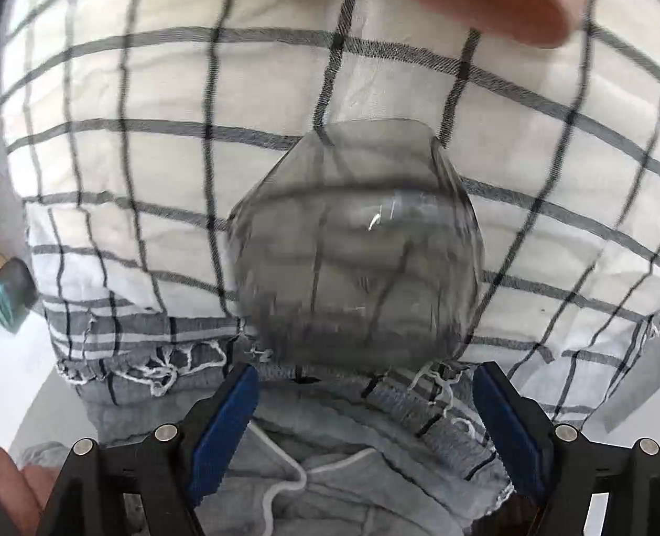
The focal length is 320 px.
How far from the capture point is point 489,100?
0.119 meters

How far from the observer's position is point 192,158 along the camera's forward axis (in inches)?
6.31

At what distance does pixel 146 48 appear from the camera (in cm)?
12.6

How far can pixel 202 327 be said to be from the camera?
0.245 metres

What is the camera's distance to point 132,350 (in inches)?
10.03

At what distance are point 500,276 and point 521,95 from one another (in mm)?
103

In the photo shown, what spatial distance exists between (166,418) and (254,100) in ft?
0.896

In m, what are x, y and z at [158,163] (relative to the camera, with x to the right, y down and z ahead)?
(-0.103, -0.062, 0.165)

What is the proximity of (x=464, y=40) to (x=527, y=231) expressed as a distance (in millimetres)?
105

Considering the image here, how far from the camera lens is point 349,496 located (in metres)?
0.192

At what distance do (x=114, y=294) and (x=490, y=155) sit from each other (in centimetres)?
29.2

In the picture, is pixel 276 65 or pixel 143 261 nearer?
pixel 276 65

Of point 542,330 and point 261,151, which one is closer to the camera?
point 261,151

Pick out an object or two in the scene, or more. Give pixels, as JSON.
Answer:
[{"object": "glass cup", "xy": [356, 256]}]

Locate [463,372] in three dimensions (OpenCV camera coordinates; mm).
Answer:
(101, 80, 223)

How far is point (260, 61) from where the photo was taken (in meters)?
0.127

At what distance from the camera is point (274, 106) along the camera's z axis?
0.457ft

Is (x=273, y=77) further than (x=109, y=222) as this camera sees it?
No
